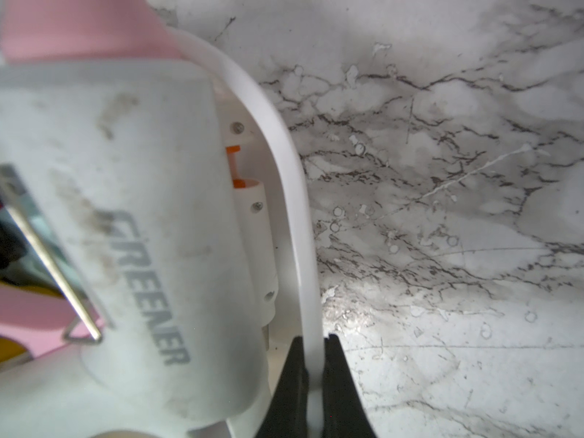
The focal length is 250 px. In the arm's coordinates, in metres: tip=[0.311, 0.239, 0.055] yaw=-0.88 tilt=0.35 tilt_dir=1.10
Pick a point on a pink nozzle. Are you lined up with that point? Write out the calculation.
Pink nozzle: pixel (47, 29)
Where the gripper would land: (327, 296)
Error right in the picture ≈ -0.049 m
Error up in the picture ≈ 0.091 m
Picture right, in the arm's axes = (cos(yaw), sin(yaw)) = (cos(-0.88), sin(-0.88)) = (0.637, -0.771)
Picture up, in the arm's axes = (-sin(yaw), cos(yaw)) = (0.771, 0.637)
Move = error right · picture right + error up · picture up = -0.049 · (0.637, -0.771) + 0.091 · (0.771, 0.637) = (0.039, 0.096) m
Goal = tip + move = (0.311, 0.239) + (0.039, 0.096) = (0.350, 0.335) m
Length of the move = √(0.039² + 0.096²) = 0.104 m
Lined up (within 0.02 m)? 0.104 ≥ 0.02, so no
